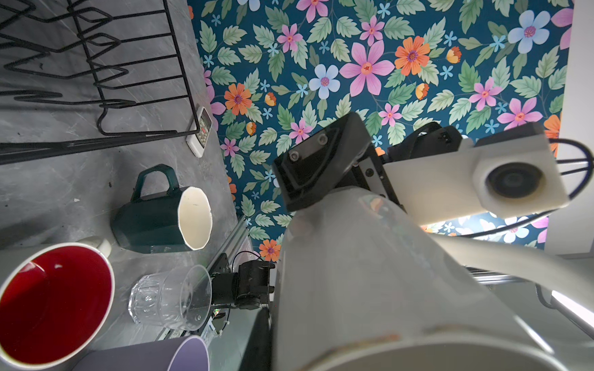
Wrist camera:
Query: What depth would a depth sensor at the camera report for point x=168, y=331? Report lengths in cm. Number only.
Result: 37.4
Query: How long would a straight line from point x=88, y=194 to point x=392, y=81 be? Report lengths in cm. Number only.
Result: 72.1
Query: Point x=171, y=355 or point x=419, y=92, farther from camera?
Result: point x=419, y=92
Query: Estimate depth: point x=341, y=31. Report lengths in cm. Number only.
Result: 64.7
